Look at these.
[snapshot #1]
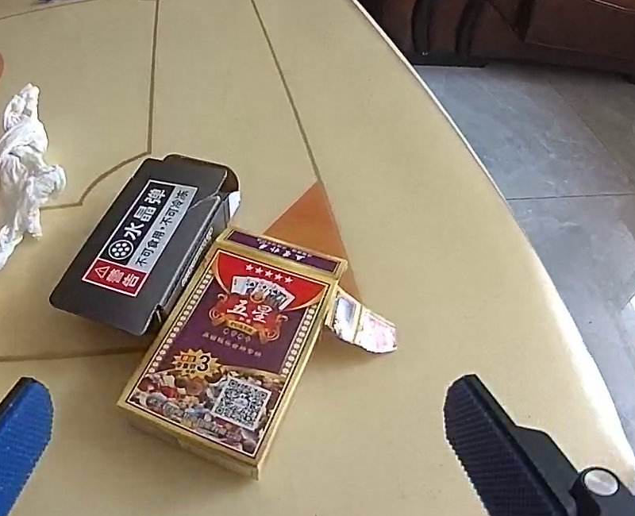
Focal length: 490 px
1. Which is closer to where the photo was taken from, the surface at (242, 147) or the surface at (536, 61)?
the surface at (242, 147)
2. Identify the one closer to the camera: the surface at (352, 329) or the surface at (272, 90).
the surface at (352, 329)
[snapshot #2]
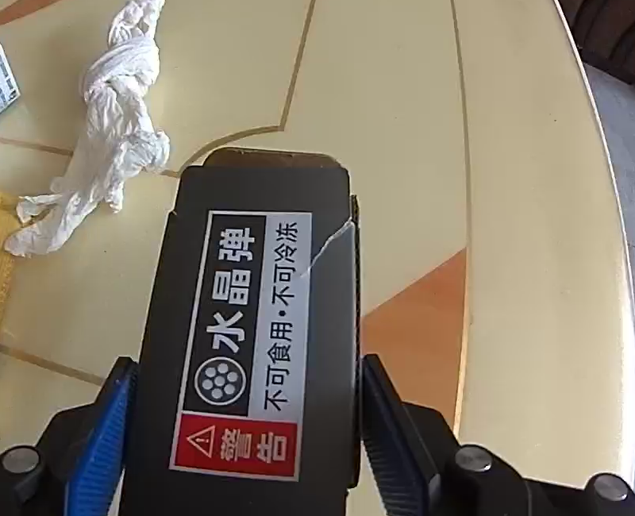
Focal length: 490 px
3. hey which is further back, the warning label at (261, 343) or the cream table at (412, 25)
the cream table
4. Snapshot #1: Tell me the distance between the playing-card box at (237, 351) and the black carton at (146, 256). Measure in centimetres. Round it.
approximately 6 cm
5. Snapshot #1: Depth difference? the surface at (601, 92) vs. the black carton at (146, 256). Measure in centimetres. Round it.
approximately 120 cm
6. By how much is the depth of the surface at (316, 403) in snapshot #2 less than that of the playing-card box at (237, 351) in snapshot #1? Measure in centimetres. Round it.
9 cm
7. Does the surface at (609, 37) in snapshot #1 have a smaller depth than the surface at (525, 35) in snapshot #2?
no
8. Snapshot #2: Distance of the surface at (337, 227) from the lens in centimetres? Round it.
approximately 12 cm
